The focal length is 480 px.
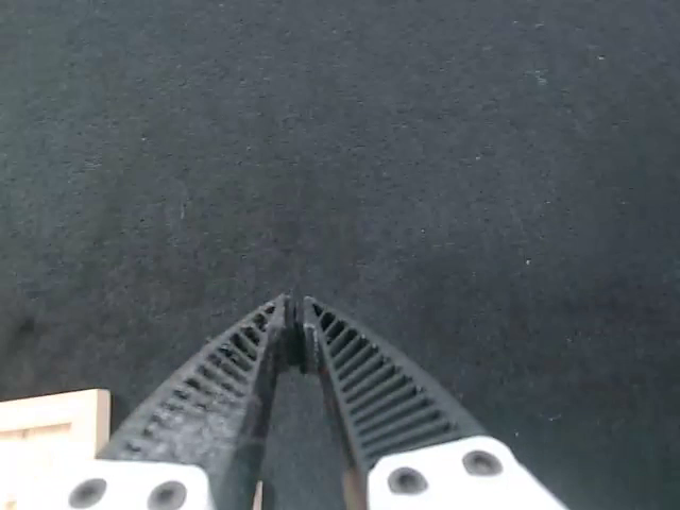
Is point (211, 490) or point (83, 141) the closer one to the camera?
point (211, 490)

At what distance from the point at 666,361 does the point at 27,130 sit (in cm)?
28.2

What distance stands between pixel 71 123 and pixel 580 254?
0.227m

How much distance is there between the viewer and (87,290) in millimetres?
197

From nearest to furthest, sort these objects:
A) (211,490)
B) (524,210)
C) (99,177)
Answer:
(211,490) < (524,210) < (99,177)

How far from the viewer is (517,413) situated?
16.5 centimetres

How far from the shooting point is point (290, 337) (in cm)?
12.9

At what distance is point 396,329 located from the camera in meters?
0.179

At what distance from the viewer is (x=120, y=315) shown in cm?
19.2

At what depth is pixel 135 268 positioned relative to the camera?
0.649ft

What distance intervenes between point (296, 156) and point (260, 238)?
0.130ft

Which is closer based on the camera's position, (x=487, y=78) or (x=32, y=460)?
(x=32, y=460)

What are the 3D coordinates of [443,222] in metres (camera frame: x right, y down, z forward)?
(0.044, -0.010, 0.191)

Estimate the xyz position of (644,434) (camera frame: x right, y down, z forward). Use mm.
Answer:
(103, 62, 159)

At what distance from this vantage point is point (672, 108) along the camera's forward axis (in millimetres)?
198

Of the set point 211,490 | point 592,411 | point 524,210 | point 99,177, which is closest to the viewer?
point 211,490

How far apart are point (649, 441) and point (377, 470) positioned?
13.1cm

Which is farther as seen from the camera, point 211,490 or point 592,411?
point 592,411

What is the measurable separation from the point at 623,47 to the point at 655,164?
0.189 ft

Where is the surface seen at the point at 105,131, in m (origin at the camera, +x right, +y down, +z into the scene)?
(-0.105, -0.053, 0.223)

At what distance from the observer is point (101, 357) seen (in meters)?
0.187

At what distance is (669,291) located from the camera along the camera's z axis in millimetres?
174

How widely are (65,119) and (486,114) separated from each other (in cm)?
19.2
